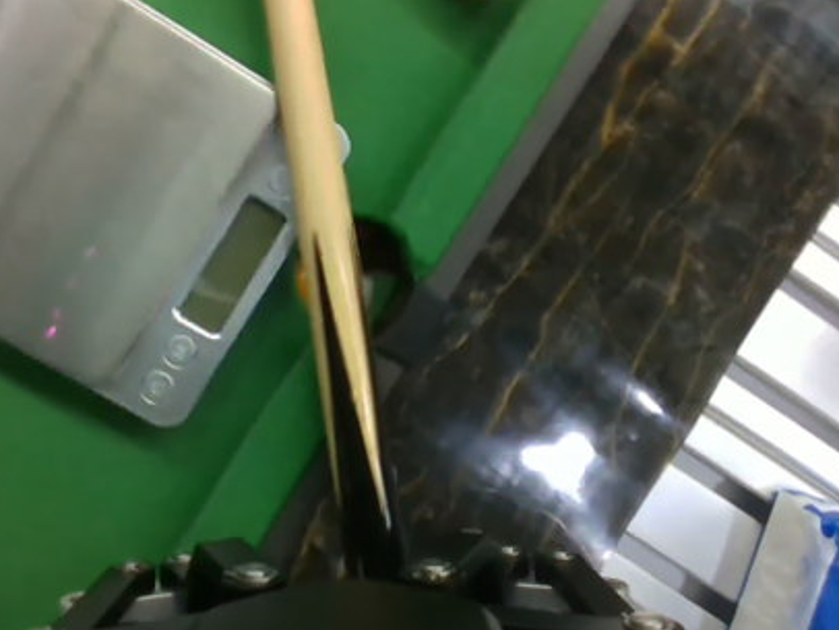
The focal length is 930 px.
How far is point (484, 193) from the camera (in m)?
0.277
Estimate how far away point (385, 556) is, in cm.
25.7
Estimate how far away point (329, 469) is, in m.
0.274
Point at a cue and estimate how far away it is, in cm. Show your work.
Location: (327, 244)
Endpoints: (302, 262), (358, 254)
Apparent span = sqrt((358 - 302)**2 + (262 - 254)**2) = 57 px
True span ~ 1.6 cm
Distance = focal length * true span / apparent span = 930 * 1.6 / 57 = 26.1 cm
